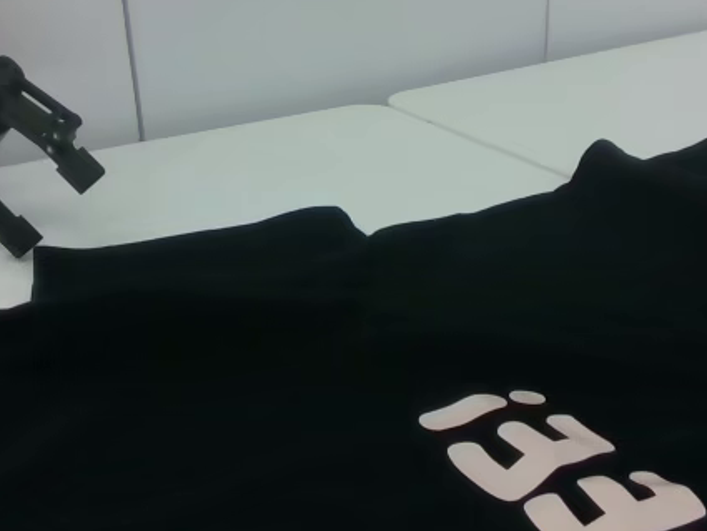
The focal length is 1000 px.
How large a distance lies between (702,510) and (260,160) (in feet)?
1.444

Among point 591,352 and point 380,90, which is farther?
point 380,90

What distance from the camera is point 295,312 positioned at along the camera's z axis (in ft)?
1.506

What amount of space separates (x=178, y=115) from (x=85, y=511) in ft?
1.680

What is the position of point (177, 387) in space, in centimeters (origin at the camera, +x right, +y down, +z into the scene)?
(-7.2, 5.0, 41.3)

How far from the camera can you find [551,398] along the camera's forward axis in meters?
0.401

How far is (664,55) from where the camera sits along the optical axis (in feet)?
3.067

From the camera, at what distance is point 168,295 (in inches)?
17.62

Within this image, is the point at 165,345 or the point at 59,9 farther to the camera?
the point at 59,9

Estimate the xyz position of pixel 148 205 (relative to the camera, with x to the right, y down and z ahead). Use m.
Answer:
(-0.130, -0.038, 0.633)

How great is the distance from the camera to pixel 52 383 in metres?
0.416

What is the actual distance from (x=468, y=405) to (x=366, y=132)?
15.42 inches

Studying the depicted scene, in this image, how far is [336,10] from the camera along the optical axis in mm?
835

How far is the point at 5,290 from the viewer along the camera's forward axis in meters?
0.525

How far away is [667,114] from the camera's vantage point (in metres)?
0.767

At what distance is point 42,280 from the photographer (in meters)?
0.524

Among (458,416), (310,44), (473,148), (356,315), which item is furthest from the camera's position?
(310,44)

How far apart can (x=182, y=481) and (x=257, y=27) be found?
0.527m

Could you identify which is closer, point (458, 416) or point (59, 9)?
point (458, 416)

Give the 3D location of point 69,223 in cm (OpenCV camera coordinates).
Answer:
(-17.4, -2.5, 61.1)

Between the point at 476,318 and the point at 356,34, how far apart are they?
0.452 meters

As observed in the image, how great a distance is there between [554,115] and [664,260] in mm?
278

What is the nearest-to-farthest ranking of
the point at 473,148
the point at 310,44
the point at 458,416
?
the point at 458,416 < the point at 473,148 < the point at 310,44
